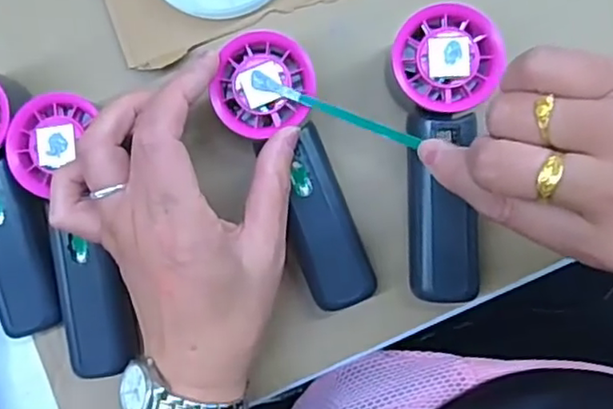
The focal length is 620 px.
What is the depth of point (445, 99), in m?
0.315
